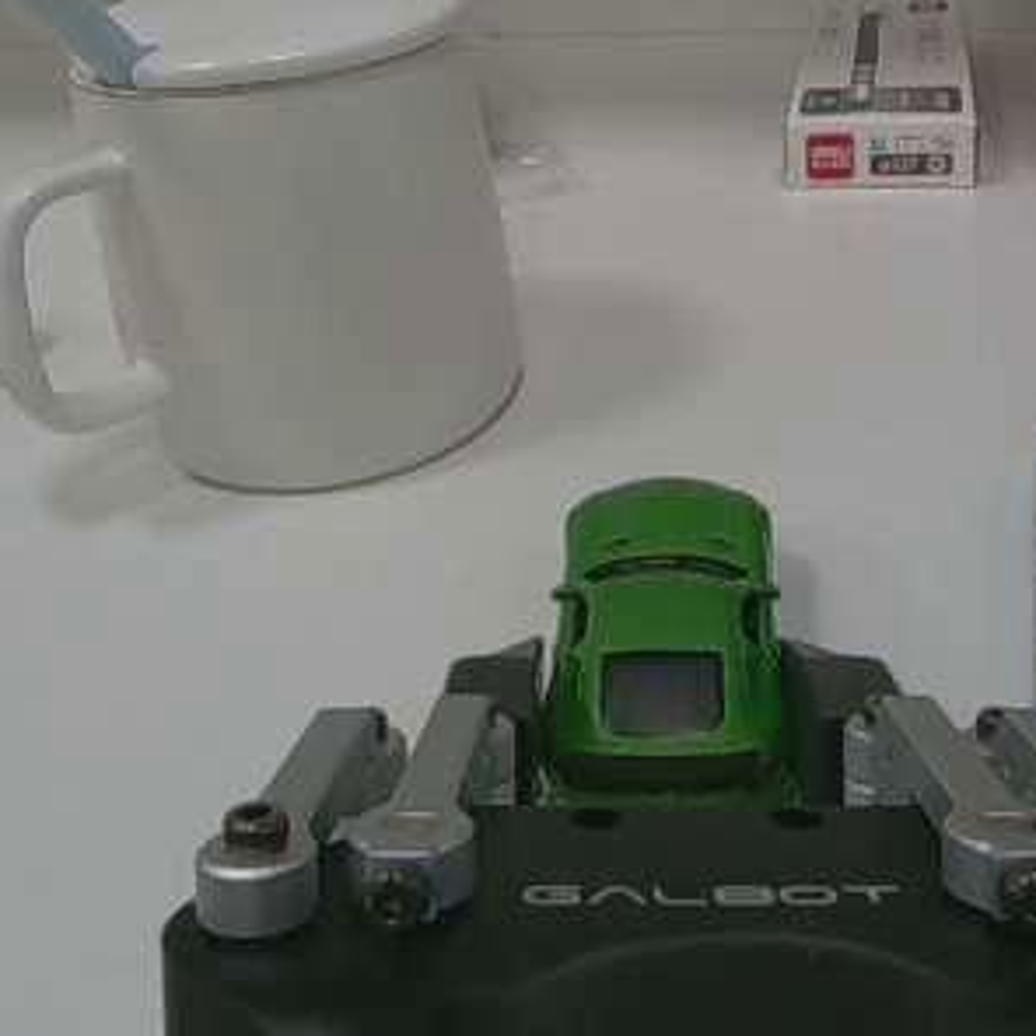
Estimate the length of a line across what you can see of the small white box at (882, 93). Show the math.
True size ≈ 5.9 cm
Opposite edges: (787, 96), (976, 92)
Size in pixels = √((976 − 787)² + (96 − 92)²) = 189 px
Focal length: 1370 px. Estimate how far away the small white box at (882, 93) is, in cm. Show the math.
Depth = focal length × true size ÷ size in pixels = 1370 × 5.9 ÷ 189 = 42.8 cm
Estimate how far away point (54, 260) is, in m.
0.435
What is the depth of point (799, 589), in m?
0.256
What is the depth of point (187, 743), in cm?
23.4
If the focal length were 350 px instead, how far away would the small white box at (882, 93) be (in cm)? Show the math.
Depth = focal length × true size ÷ size in pixels = 350 × 5.9 ÷ 189 = 10.9 cm
